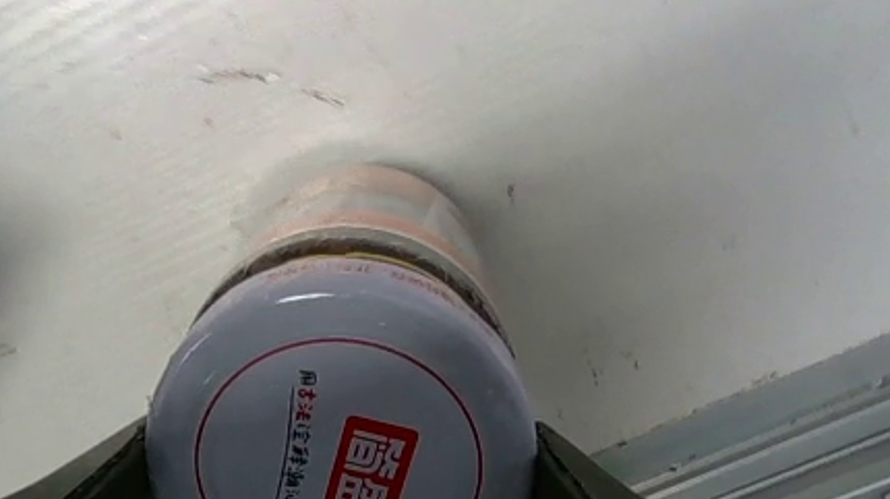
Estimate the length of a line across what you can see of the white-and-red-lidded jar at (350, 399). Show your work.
Physical size ≈ 5.9 cm
Edge pixels: (152, 470), (505, 345)
Size in the image = √((505 - 152)² + (470 - 345)²) = 374 px
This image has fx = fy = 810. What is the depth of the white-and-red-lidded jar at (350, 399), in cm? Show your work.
Depth = focal length × physical size / size in the image = 810 × 5.9 / 374 = 12.8 cm
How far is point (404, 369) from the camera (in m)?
0.12
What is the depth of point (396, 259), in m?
0.13
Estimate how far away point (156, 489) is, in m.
0.13
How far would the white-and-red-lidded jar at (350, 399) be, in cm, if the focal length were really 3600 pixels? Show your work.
Depth = focal length × physical size / size in the image = 3600 × 5.9 / 374 = 56.8 cm
